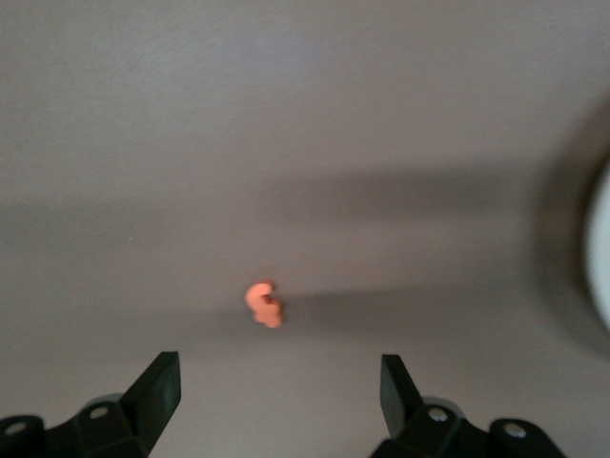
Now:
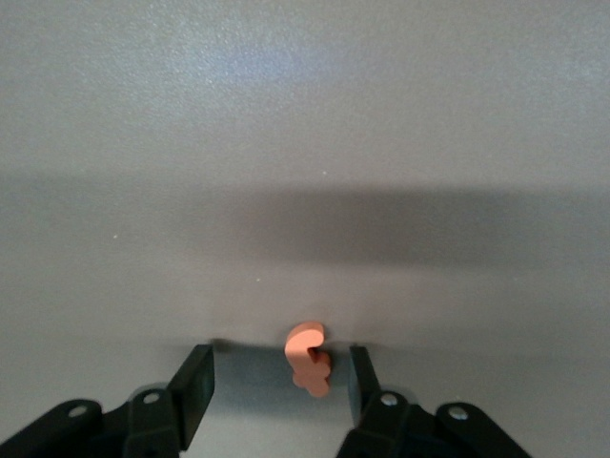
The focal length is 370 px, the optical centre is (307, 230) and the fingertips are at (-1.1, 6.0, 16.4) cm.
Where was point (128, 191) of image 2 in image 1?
[120, 200]
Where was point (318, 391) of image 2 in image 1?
[273, 323]
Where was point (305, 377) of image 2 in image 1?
[261, 315]
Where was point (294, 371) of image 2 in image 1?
[253, 312]
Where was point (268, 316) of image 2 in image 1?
[231, 279]
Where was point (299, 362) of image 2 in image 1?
[256, 306]
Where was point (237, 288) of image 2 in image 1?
[207, 264]
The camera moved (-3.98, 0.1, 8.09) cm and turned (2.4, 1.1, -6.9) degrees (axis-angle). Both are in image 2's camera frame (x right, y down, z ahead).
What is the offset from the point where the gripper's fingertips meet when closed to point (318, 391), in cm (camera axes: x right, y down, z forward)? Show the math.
Same point in image 1: (273, 323)
Lens distortion: small
With the camera's turn undone = (273, 323) rotated by (-2.4, -1.1, 6.9) degrees = (253, 335)
Shift in x = 253 - 318 = -65 px
Pixels from centre = 253 - 307 = -54 px
Depth = (focal length * move right - pixels from centre * move ahead) / shift = (370 * (-3.98) - (-54) * 8.09) / (-65) = (-1472.6 - (-436.86)) / (-65) = -1035.74 / (-65) = 15.9 cm
Right of the camera = (x - centre x) * depth / focal length = (318 - 307) * 15.9 / 370 = 0.5 cm
Down from the camera = (y - centre y) * depth / focal length = (391 - 230) * 15.9 / 370 = 6.9 cm
From the fingertips = (right, down, depth) - fingertips = (0.5, 6.9, 15.9) - (-1.1, 6.0, 16.4) = (1.6, 0.9, -0.5) cm
Between the fingers? yes
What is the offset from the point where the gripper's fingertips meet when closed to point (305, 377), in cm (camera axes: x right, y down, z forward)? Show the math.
Same point in image 1: (261, 315)
Lens distortion: small
With the camera's turn undone = (261, 315) rotated by (-2.4, -1.1, 6.9) degrees = (242, 325)
Shift in x = 242 - 305 = -63 px
Pixels from centre = 242 - 307 = -65 px
Depth = (focal length * move right - pixels from centre * move ahead) / shift = (370 * (-3.98) - (-65) * 8.09) / (-63) = (-1472.6 - (-525.85)) / (-63) = -946.75 / (-63) = 15.0 cm
Right of the camera = (x - centre x) * depth / focal length = (305 - 307) * 15.0 / 370 = -0.1 cm
Down from the camera = (y - centre y) * depth / focal length = (377 - 230) * 15.0 / 370 = 6.0 cm
From the fingertips = (right, down, depth) - fingertips = (-0.1, 6.0, 15.0) - (-1.1, 6.0, 16.4) = (1.0, 0.0, -1.4) cm
Between the fingers? yes
